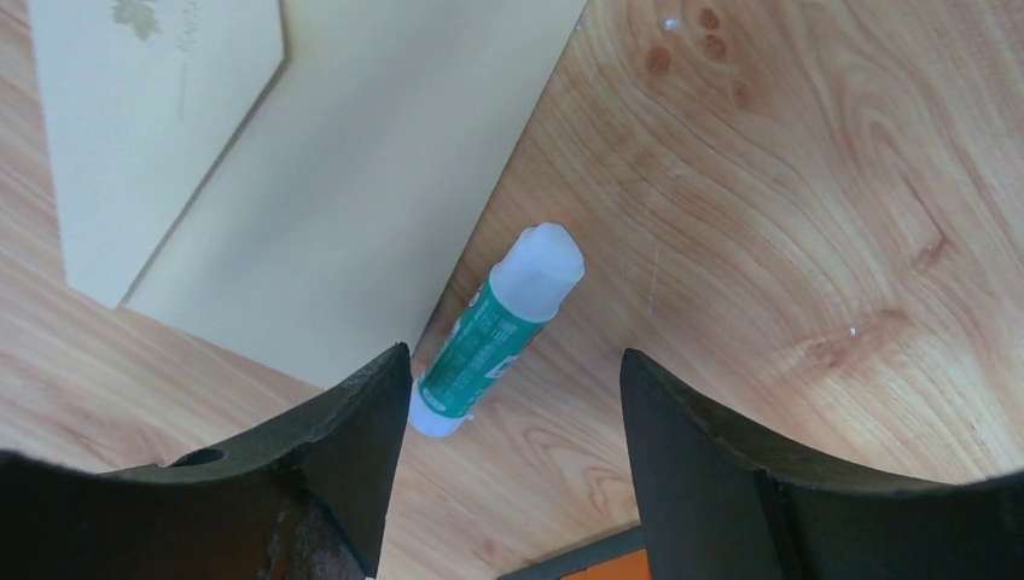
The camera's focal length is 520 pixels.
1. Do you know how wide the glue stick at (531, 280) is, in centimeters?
1.8 cm
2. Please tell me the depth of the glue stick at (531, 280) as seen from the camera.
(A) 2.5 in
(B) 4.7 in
(B) 4.7 in
